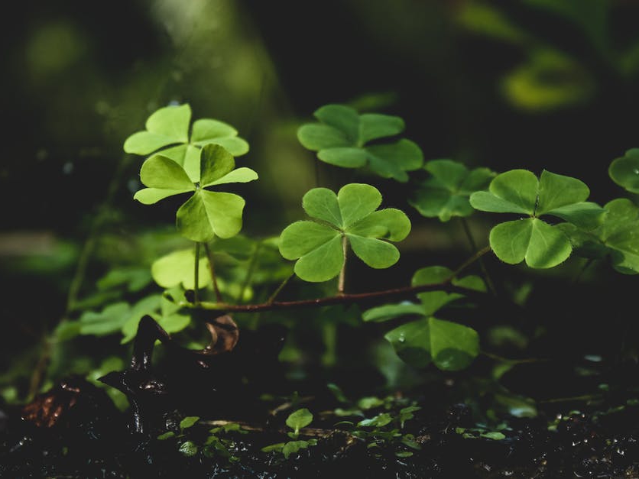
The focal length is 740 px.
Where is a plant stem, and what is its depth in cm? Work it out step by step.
Location: (347, 299)
Edge pixels: (190, 305), (515, 305)
Size in the image = 515 - 190 = 325 px
Real size ≈ 6.2 cm
Depth = focal length * real size / size in the image = 740 * 6.2 / 325 = 14.1 cm
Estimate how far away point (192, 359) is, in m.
0.144
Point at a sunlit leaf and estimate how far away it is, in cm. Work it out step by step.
Location: (355, 137)
Edge pixels: (301, 126), (423, 160)
Size in the image = sqrt((423 - 301)^2 + (160 - 126)^2) = 127 px
Real size ≈ 2.7 cm
Depth = focal length * real size / size in the image = 740 * 2.7 / 127 = 15.7 cm
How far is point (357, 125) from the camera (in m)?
0.164
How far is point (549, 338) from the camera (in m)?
0.167
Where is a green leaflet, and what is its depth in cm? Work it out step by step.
Location: (340, 228)
Edge pixels: (278, 250), (405, 215)
Size in the image = sqrt((405 - 278)^2 + (250 - 215)^2) = 132 px
Real size ≈ 2.4 cm
Depth = focal length * real size / size in the image = 740 * 2.4 / 132 = 13.5 cm
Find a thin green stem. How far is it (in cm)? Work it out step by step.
Location: (478, 259)
Edge pixels: (461, 217), (494, 295)
Size in the image = sqrt((494 - 461)^2 + (295 - 217)^2) = 85 px
Real size ≈ 1.8 cm
Depth = focal length * real size / size in the image = 740 * 1.8 / 85 = 15.7 cm
